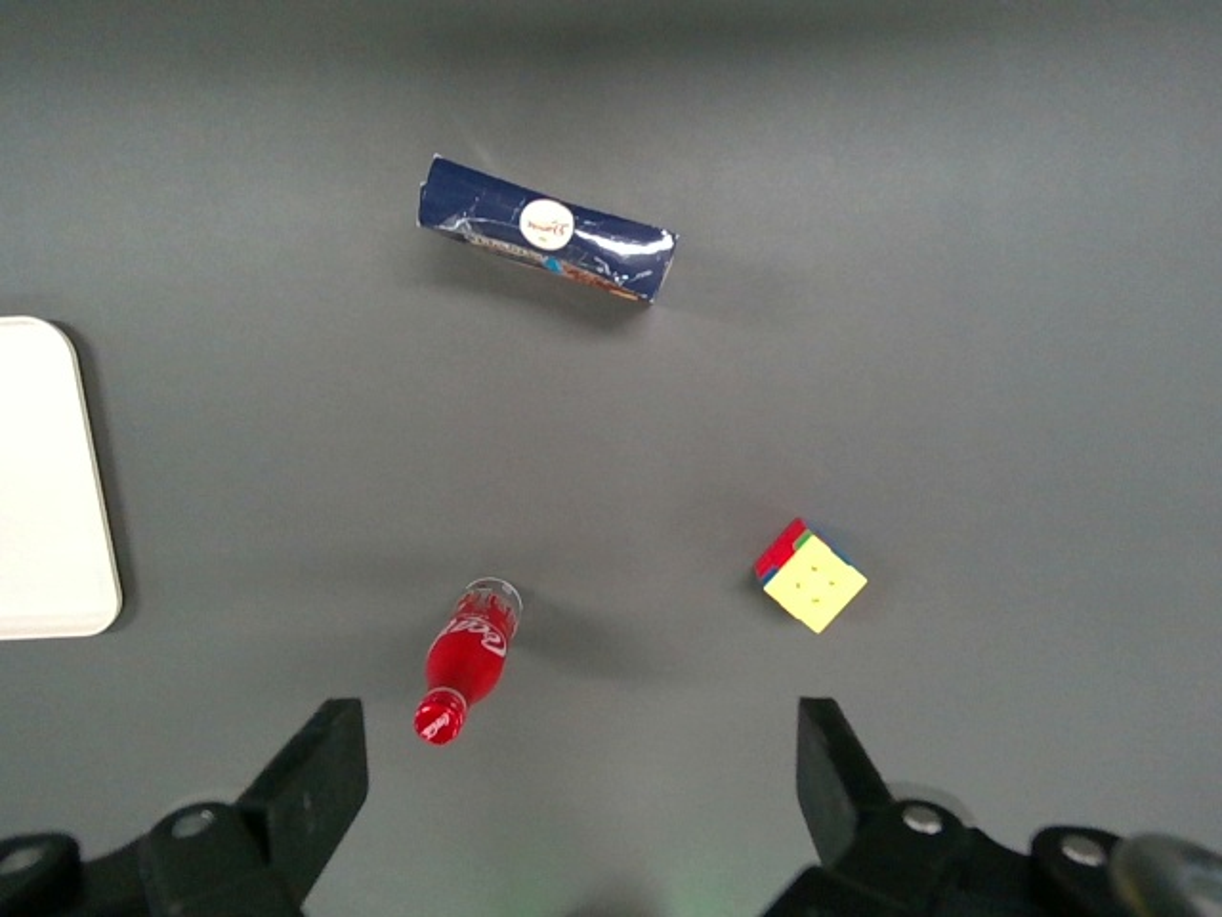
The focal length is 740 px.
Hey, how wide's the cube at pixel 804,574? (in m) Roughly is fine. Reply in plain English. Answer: To fit around the cube at pixel 804,574, the fingers should spread 0.07 meters.
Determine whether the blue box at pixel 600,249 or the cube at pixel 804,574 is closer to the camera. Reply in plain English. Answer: Between the blue box at pixel 600,249 and the cube at pixel 804,574, the one closer to the camera is the blue box.
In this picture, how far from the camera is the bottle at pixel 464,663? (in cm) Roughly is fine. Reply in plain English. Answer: The distance from the camera to the bottle at pixel 464,663 is 49 centimeters.
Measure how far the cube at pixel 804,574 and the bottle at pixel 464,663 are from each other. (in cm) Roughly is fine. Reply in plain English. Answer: Straight-line distance, the cube at pixel 804,574 to the bottle at pixel 464,663: 26 centimeters.
